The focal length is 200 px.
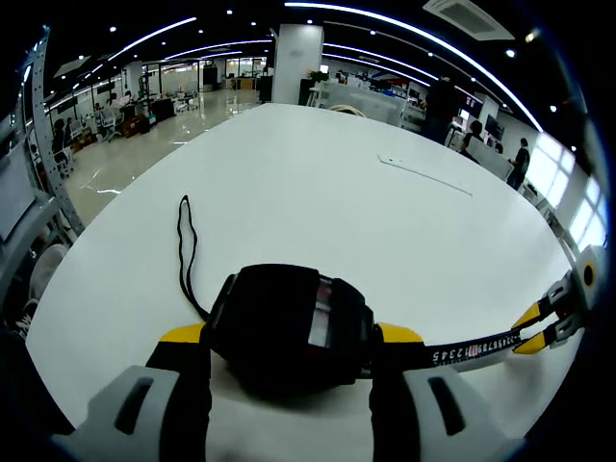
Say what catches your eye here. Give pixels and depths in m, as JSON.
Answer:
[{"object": "black tape measure case", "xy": [289, 326], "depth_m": 0.067}]

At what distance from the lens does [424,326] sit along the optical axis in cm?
14.8

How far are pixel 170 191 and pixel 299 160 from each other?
0.23 meters

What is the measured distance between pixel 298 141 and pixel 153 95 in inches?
212.58

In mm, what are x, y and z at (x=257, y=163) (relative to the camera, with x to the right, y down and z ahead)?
(-72, -123, 326)

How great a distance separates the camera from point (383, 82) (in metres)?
4.05

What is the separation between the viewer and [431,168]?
1.485 ft

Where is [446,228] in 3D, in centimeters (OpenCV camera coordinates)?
(23.1, -1.1, 26.2)

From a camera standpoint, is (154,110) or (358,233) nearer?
(358,233)

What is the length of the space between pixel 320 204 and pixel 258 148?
208 millimetres

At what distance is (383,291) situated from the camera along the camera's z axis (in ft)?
0.57

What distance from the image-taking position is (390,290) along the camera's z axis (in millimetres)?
176

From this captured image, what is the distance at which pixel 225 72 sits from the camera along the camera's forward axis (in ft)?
14.97

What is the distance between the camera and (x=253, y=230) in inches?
8.38

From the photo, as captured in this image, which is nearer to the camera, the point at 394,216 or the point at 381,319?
the point at 381,319

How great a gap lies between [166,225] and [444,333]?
31.9 centimetres

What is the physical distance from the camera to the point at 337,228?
229mm

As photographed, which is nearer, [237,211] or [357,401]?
[357,401]
